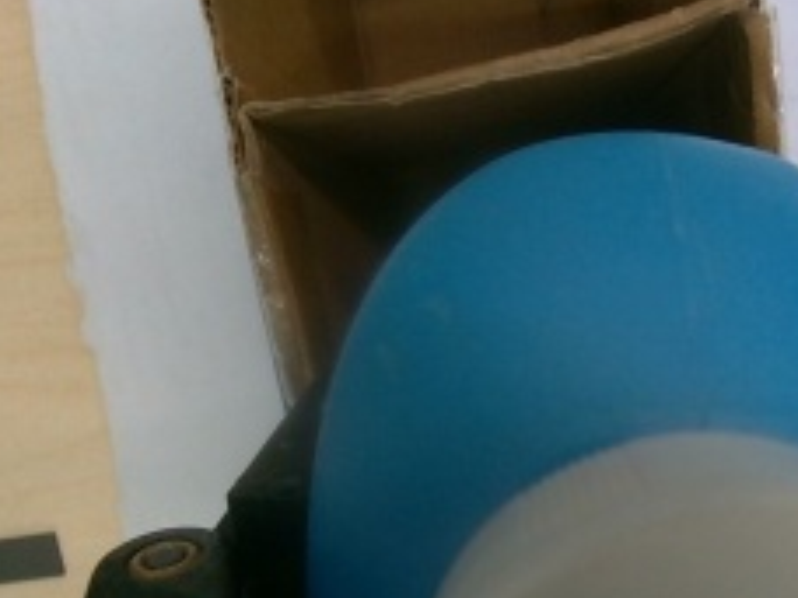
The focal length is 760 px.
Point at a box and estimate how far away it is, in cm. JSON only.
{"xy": [418, 57], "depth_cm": 29.7}
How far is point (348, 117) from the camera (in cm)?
15.1
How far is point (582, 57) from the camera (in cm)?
14.1
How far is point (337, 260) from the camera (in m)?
0.195
